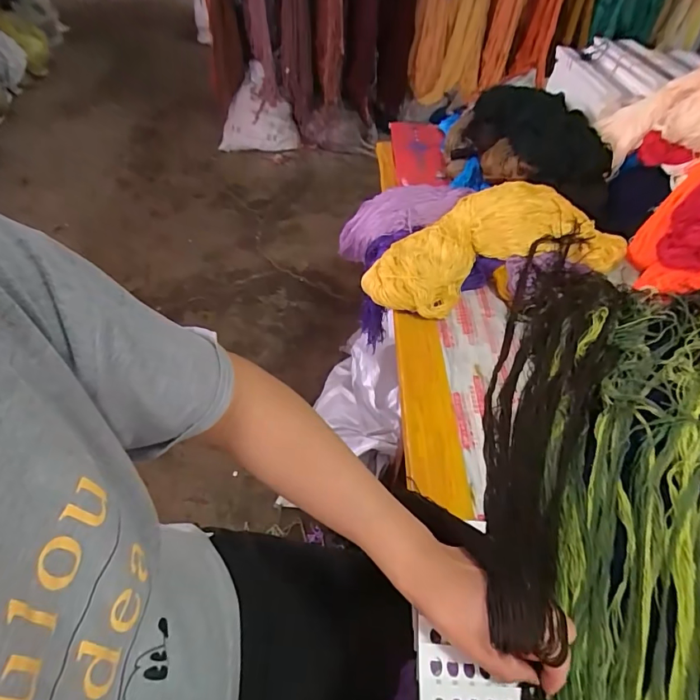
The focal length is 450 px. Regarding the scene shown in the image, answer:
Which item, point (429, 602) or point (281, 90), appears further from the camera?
point (281, 90)

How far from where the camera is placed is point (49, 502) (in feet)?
0.755

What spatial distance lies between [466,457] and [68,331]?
1.379 feet

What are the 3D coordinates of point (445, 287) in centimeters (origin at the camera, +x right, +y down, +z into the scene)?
(14.5, -9.5, 68.0)

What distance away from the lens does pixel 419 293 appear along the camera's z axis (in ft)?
2.116

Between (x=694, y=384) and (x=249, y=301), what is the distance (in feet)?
4.509

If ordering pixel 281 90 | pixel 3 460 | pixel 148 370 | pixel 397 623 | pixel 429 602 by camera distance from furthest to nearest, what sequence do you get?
1. pixel 281 90
2. pixel 397 623
3. pixel 429 602
4. pixel 148 370
5. pixel 3 460

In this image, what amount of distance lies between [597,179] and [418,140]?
1.608 feet

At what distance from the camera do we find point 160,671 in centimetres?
30.0

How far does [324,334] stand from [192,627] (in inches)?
47.22

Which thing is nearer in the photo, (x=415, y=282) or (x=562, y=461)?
(x=562, y=461)

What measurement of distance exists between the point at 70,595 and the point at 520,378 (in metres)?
0.537

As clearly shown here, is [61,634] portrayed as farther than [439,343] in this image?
No

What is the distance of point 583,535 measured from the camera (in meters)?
0.429

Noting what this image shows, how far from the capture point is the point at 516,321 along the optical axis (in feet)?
2.226

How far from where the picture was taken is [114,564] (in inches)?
10.49

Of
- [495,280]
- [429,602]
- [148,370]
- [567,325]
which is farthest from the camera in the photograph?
[495,280]

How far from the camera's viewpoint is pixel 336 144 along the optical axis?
2377 mm

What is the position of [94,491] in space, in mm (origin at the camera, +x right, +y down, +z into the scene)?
(-145, 80, 254)

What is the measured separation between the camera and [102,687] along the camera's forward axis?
255mm

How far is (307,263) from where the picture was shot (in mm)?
1775

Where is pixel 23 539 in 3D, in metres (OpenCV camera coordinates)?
(-0.157, 0.091, 0.215)

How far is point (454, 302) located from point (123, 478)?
0.530 meters
